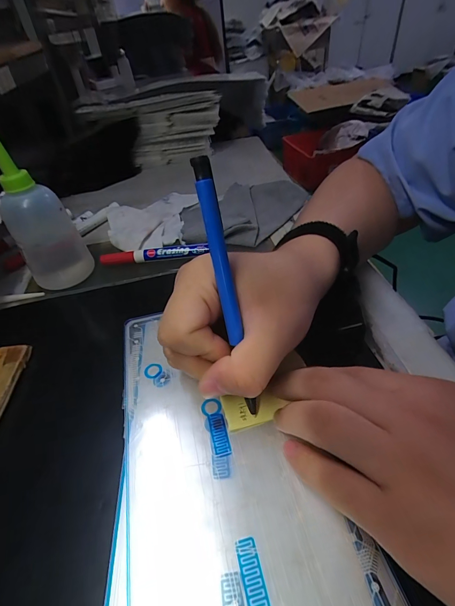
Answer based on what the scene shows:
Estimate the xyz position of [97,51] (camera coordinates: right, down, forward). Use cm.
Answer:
(-73.0, -141.1, 173.6)

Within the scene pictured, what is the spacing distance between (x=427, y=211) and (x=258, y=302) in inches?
9.16

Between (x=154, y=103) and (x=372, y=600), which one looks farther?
(x=154, y=103)

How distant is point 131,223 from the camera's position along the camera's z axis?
0.44 m

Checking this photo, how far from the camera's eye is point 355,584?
128 mm

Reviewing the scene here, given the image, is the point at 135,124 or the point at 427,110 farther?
the point at 135,124

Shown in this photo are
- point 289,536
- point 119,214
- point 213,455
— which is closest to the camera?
point 289,536

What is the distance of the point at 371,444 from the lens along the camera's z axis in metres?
0.12

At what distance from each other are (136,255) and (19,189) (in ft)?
0.42

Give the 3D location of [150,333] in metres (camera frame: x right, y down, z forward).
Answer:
(-0.059, 0.023, 0.238)

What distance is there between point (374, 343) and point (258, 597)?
198 millimetres

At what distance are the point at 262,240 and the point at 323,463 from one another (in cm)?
29.6

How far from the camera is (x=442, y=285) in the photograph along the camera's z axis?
1.864 feet

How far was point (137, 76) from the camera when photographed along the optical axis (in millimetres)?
1756

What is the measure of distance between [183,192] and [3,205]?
0.941ft

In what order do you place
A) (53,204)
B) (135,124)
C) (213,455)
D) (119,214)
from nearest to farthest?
(213,455), (53,204), (119,214), (135,124)

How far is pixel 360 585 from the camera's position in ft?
0.42

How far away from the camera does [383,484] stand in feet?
0.39

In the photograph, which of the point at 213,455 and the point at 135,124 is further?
the point at 135,124

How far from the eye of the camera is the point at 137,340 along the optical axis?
0.23m

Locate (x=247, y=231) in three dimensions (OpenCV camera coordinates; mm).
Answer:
(25, -90, 391)

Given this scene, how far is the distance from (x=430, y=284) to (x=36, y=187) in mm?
629

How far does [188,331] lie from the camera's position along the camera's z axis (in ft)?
0.48
